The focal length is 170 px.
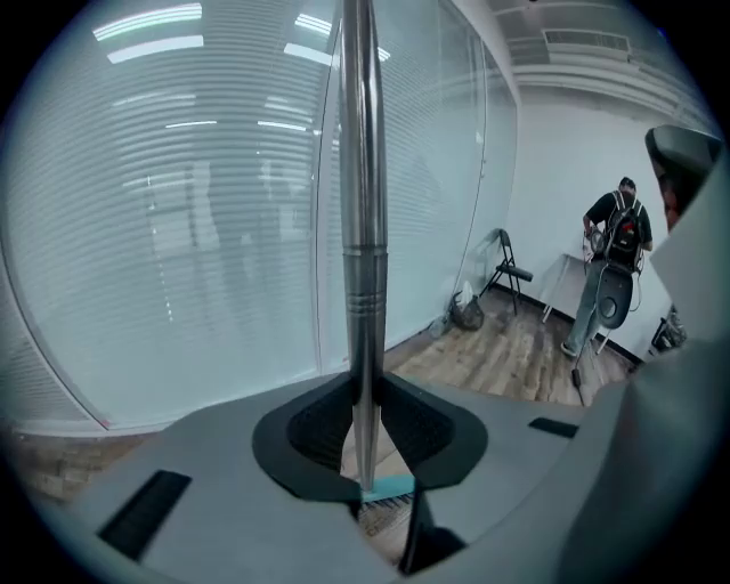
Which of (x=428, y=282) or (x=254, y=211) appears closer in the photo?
(x=254, y=211)

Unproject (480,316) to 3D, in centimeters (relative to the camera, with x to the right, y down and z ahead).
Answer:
(83.7, 18.3, 112.7)

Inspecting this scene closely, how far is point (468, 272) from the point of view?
126.6 centimetres

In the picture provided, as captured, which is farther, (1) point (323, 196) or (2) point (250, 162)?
(1) point (323, 196)

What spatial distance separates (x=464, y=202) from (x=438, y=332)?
2.686ft

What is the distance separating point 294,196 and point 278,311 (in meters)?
0.352

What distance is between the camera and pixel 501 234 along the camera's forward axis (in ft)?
4.666

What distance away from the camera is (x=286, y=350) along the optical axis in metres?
0.581

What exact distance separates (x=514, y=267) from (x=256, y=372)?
88.74 inches

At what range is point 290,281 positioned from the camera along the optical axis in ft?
1.654

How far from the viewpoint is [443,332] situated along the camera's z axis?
3.528 ft

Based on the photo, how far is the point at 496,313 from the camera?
1.372 meters

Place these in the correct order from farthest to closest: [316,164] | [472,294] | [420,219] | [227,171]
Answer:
[472,294] → [420,219] → [316,164] → [227,171]

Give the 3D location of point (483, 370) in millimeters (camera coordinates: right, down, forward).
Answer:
(634, 429, 789)

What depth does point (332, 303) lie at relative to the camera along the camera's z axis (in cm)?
62.4

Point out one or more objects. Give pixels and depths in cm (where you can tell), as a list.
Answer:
- folding chair (509, 270): 139.1 cm
- metal handle (362, 227)

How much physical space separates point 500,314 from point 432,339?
2.949 feet

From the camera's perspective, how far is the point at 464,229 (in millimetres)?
985
